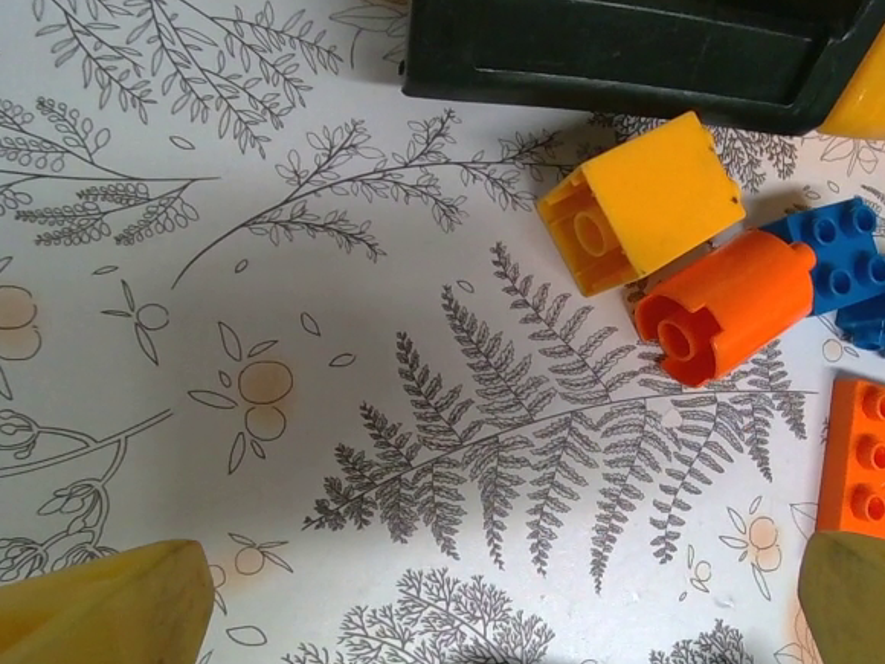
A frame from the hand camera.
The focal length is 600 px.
If the gripper moved right, as seen from its wrist camera, would that carry it toward the red-orange lego located at (876,463)?
yes
To set a cup down as far from the yellow lego located at (656,196) as possible, which side of the image should it go on, left or right?
left
With col = int(2 * x / width), which index would the yellow lego located at (656,196) get, column 0 or column 1?
column 1
Does a band rising from the image's bottom edge touch the yellow lego located at (656,196) before it touches the red-orange lego located at (876,463)?
no
